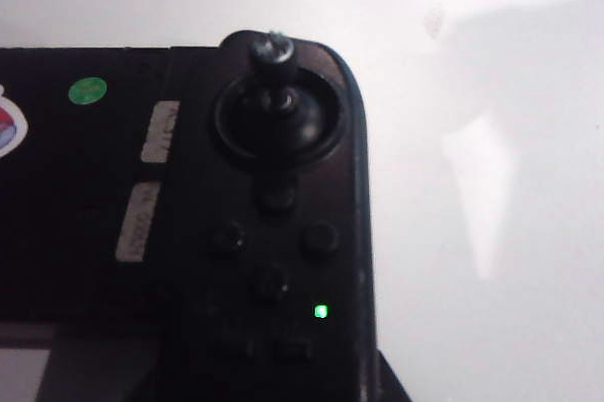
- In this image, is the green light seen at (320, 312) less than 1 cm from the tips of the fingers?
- Nope.
